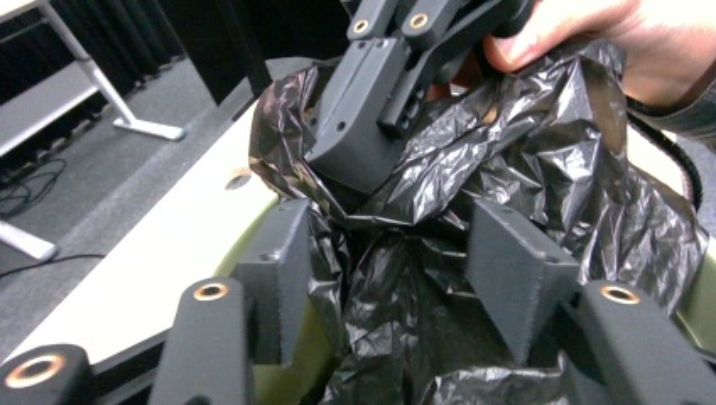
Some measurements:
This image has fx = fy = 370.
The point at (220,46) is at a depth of 1.55 meters.
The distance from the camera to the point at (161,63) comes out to 2.35 meters.
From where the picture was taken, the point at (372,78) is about 0.13 meters away.
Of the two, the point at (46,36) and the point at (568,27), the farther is the point at (46,36).
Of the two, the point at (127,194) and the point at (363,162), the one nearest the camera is the point at (363,162).
